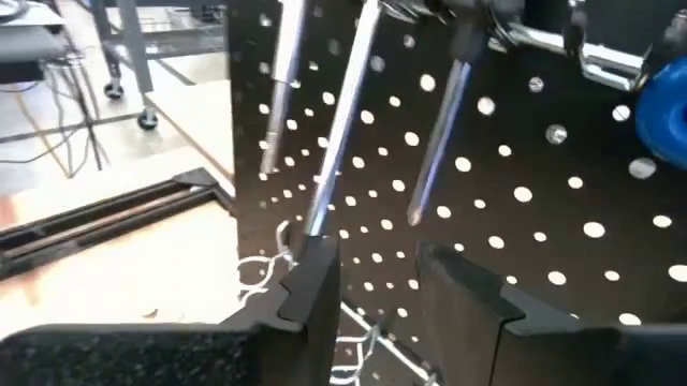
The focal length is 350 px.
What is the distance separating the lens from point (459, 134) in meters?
0.14

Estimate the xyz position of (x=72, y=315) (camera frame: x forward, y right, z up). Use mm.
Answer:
(410, -331, -145)

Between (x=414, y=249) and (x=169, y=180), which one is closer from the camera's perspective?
(x=414, y=249)

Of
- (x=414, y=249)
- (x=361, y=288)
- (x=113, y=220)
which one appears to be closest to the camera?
(x=414, y=249)

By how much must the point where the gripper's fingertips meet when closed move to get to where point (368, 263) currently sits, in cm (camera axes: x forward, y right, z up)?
(9.6, 0.1, -2.2)

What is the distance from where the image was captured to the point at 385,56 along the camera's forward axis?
153 millimetres

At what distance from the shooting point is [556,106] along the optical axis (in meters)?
0.12

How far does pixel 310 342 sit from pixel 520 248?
10.8 centimetres

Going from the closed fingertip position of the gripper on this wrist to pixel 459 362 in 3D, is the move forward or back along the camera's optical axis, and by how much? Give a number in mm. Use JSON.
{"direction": "back", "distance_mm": 33}

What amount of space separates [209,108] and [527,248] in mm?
946

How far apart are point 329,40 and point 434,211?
9.9 cm

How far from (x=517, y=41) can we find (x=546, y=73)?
0.01 meters

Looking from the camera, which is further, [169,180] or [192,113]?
[192,113]

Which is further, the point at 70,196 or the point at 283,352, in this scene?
the point at 70,196

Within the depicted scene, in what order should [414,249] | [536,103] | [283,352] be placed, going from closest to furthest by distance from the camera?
[283,352] < [536,103] < [414,249]

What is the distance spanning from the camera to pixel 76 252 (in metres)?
0.48

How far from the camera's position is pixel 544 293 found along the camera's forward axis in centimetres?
13.8

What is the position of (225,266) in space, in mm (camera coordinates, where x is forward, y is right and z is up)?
(481, -171, -100)

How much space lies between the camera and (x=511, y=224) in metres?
0.14

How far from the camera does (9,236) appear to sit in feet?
1.50

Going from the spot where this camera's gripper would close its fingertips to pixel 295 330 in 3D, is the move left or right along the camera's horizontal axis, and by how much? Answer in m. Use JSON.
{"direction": "left", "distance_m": 0.019}

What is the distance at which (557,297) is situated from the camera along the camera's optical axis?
0.444ft

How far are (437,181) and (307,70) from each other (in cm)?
9.3

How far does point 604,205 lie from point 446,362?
0.08 meters

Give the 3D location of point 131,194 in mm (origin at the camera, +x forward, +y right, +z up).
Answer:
(565, -357, 0)

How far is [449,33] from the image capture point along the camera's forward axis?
131mm

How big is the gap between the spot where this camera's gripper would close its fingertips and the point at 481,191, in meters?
0.06
